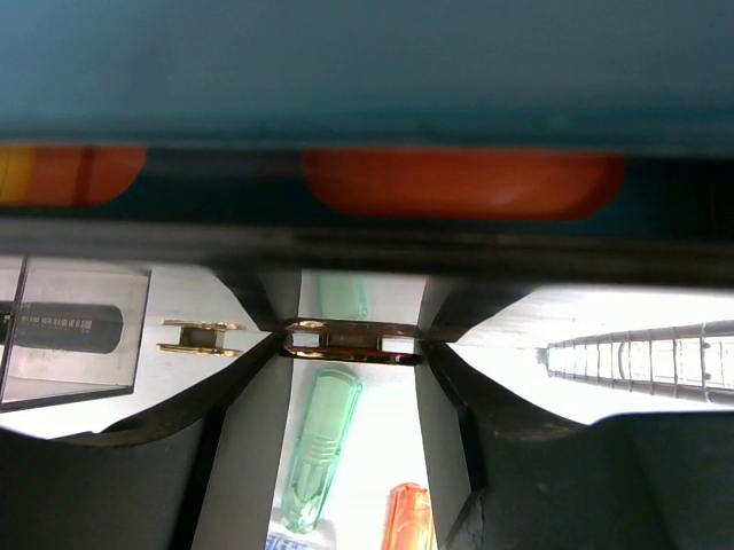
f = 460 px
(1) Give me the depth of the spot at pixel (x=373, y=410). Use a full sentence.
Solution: Measured from the camera, the spot at pixel (x=373, y=410) is 24.4 centimeters away.
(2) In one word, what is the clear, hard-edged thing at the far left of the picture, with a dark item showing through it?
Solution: Box
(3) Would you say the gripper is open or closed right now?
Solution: Closed
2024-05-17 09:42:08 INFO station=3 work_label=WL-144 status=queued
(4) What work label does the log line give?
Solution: WL-144
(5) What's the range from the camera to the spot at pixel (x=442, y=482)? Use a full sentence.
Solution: The scene depth at the spot at pixel (x=442, y=482) is 9.4 centimeters.
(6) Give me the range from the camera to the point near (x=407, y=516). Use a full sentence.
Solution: From the viewpoint of this photo, the point near (x=407, y=516) is 22.6 centimeters away.
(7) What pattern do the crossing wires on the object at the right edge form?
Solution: Grid
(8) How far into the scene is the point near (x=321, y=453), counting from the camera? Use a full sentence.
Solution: Seen from the camera, the point near (x=321, y=453) lies at a depth of 23.2 centimeters.
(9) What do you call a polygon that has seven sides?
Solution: A heptagon
